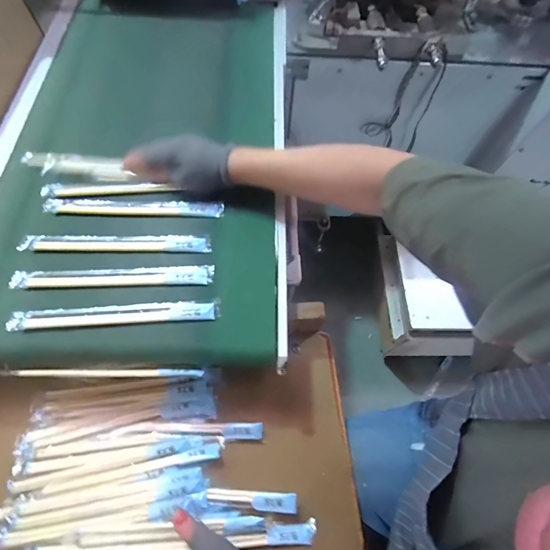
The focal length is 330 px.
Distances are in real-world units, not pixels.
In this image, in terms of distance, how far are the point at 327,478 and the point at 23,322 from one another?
16.05 inches

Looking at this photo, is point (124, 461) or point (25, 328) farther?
point (124, 461)

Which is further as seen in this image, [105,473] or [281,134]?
[281,134]

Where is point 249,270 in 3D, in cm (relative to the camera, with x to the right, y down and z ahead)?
(-3.1, -0.5, 40.6)

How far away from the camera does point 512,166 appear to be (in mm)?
788

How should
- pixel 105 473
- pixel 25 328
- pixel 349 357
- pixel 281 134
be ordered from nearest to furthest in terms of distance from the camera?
pixel 25 328
pixel 105 473
pixel 281 134
pixel 349 357

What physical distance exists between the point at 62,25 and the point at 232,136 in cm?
40.9

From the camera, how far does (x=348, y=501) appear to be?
1.373 feet

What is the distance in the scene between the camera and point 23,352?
0.369 meters

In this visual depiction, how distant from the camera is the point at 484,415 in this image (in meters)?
0.228

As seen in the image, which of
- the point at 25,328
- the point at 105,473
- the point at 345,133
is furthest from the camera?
the point at 345,133

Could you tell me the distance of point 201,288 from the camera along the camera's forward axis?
40.0 centimetres

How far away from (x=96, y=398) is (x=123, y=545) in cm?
16.8

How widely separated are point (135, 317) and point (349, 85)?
1.963 ft

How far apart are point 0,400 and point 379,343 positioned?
0.884 meters

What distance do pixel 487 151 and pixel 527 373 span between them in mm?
890

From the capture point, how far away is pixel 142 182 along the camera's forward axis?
0.453 meters

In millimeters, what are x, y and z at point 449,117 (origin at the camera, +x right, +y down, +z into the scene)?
(422, -382, 808)

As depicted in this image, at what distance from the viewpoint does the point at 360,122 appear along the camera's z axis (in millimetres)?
732

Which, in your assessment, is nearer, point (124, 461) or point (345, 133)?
point (124, 461)

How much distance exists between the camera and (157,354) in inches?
15.09

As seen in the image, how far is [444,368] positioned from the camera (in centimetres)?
96.1

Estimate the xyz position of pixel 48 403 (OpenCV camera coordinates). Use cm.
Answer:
(-29.6, 16.7, 43.5)
